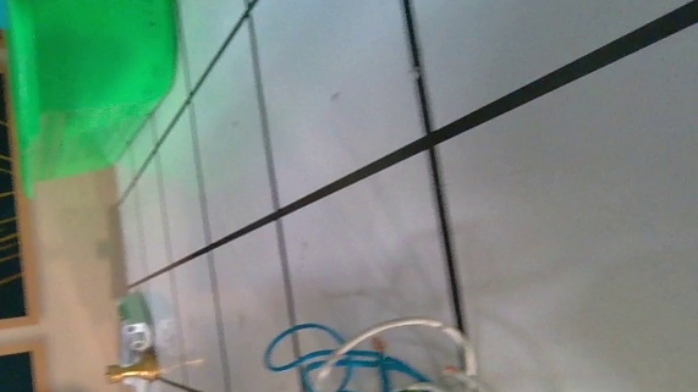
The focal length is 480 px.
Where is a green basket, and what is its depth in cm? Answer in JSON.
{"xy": [91, 51], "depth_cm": 28.6}
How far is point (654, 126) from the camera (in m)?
0.089
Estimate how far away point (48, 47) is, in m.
0.264
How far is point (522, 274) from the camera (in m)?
0.117
